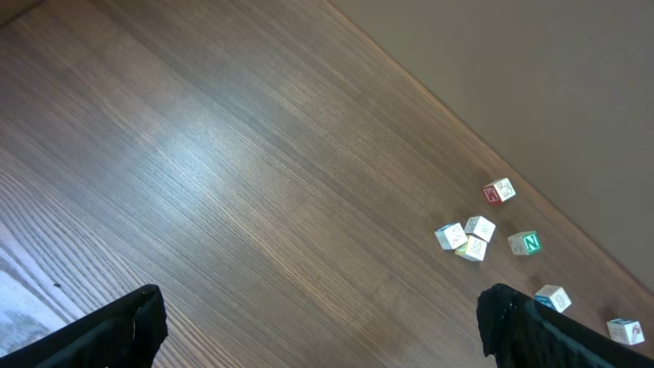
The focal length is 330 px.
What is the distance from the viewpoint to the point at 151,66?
1.589 ft

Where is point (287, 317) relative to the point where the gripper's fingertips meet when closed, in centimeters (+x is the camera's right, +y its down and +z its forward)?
(-5.4, 14.4, 35.1)

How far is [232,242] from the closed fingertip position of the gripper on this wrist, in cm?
38.3

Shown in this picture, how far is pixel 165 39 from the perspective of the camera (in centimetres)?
49.8

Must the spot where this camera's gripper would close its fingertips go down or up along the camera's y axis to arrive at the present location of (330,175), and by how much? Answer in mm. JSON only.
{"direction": "up", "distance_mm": 48}

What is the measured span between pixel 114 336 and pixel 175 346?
404 millimetres

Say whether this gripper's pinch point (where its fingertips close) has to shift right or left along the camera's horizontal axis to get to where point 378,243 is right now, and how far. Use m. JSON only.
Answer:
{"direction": "right", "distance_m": 0.075}

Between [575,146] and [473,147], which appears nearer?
[575,146]

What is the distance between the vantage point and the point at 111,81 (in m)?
0.468

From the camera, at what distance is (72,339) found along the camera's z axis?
0.063 metres

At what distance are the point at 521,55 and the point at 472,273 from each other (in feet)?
1.058

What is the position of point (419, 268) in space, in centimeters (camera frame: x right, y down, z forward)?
(13.7, 12.6, 50.0)

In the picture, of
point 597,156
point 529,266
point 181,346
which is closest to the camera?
point 181,346

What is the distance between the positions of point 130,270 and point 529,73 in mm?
591

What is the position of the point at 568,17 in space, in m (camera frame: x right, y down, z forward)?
(0.277, -0.193, 0.379)

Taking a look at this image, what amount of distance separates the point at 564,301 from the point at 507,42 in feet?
1.295

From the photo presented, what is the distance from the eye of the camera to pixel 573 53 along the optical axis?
40.1 centimetres

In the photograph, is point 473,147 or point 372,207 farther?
point 473,147

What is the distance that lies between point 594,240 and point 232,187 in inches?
24.46

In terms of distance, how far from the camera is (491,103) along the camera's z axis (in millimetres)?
521

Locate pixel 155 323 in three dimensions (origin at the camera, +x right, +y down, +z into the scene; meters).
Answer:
(-0.047, 0.038, 0.090)

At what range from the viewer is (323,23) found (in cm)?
56.3

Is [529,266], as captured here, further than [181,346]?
Yes

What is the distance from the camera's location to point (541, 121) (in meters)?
0.488

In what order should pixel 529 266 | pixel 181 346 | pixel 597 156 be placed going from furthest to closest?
pixel 529 266 > pixel 597 156 > pixel 181 346

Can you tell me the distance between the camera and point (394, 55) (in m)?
0.572

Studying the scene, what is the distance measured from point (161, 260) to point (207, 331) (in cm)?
11.0
